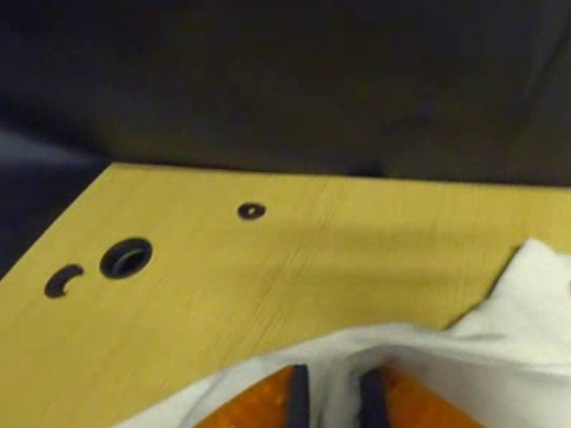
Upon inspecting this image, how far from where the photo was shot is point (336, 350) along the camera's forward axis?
0.255 m

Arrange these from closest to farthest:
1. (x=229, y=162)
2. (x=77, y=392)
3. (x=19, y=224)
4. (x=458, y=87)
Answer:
(x=458, y=87), (x=77, y=392), (x=229, y=162), (x=19, y=224)

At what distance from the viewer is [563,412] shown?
0.150 metres

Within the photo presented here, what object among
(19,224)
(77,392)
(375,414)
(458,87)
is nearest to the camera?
(375,414)

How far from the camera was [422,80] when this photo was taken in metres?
0.259

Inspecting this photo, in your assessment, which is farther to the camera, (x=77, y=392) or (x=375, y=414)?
(x=77, y=392)

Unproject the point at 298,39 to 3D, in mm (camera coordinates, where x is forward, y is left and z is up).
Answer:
(254, -6, 115)

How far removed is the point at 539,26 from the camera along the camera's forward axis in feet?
0.647

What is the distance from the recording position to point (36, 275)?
1.318ft

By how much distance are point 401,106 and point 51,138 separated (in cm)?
37.8

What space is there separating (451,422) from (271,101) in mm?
267

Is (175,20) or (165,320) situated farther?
(165,320)

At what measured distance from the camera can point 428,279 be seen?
0.306m

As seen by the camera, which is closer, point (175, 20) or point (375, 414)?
point (375, 414)

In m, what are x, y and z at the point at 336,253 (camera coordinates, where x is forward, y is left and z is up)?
(0.347, -0.038, -0.034)

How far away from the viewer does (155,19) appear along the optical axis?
0.859ft

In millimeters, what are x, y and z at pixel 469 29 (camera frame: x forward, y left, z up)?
(214, -97, 110)

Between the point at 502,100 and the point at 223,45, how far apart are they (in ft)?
0.590

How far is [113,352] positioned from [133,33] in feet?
0.837

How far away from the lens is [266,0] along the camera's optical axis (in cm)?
23.0

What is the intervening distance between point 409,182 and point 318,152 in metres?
0.084

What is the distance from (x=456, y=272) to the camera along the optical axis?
11.97 inches

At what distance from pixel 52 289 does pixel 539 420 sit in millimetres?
388
